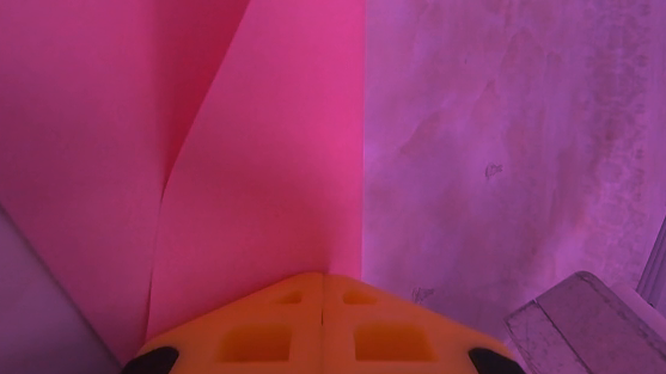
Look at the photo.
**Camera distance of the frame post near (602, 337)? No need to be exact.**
about 8 cm

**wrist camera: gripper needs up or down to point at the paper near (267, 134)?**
up

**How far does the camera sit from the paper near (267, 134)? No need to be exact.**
about 8 cm

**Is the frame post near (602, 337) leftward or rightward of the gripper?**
right

